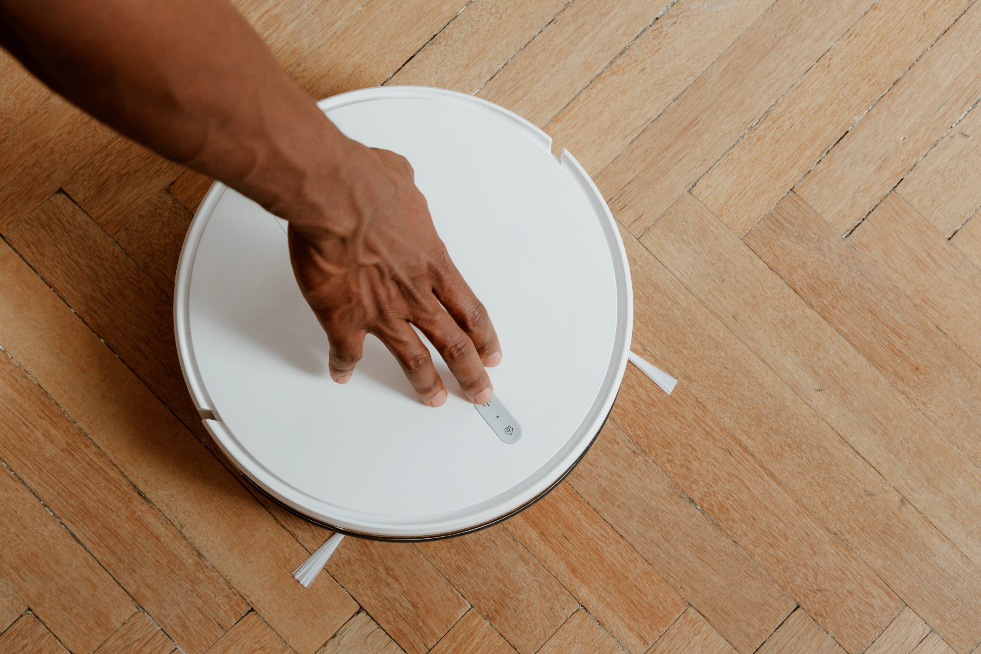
Query: Do you think pixel (270, 231) or pixel (837, 466) is closer to the camera?
[1] pixel (837, 466)
[2] pixel (270, 231)
Result: 2
Query: Let me know the depth of the white robot vacuum located at (379, 412).
[1] 0.182 m
[2] 0.101 m
[3] 0.326 m
[4] 0.584 m
Result: 4
Query: Which is closer to where the photo was taken from, pixel (458, 213) or pixel (343, 20)?
[1] pixel (458, 213)
[2] pixel (343, 20)
Result: 1
Query: Kindly provide the distance between the white robot vacuum located at (379, 412) and pixel (270, 231).
[1] 0.077 m
[2] 0.165 m
Result: 2
